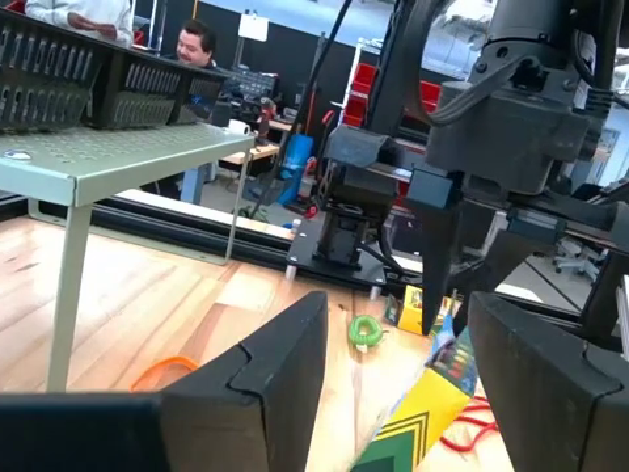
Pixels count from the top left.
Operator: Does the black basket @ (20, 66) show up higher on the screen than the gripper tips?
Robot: Yes.
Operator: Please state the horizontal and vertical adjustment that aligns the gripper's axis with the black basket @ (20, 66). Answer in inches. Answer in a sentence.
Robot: It's 6.4 inches left and 2.5 inches up in the gripper's frame.
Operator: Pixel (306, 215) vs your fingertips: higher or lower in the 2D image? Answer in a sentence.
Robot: Pixel (306, 215) is higher in the 2D image.
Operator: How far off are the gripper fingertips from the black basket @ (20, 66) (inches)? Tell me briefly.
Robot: About 8.0 inches from the black basket @ (20, 66).
